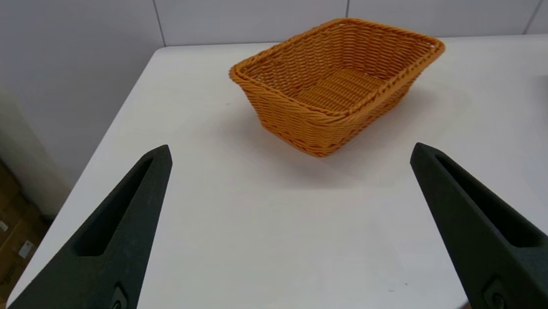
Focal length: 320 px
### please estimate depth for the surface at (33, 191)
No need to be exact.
45 inches

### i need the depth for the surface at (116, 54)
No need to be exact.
29 inches

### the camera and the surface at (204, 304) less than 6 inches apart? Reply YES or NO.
NO

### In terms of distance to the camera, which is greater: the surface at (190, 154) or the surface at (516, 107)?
The surface at (516, 107)

